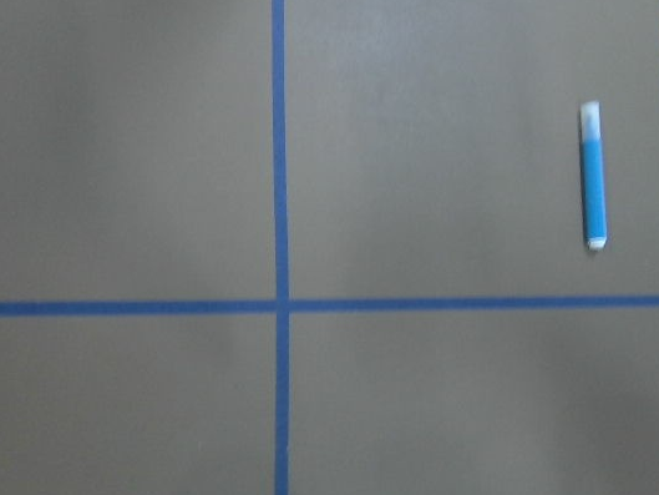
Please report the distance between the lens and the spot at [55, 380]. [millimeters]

412 mm

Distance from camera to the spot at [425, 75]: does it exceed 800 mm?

No

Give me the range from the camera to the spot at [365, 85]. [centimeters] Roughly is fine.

50 cm

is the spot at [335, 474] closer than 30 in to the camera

Yes

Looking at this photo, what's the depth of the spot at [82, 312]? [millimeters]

423 mm

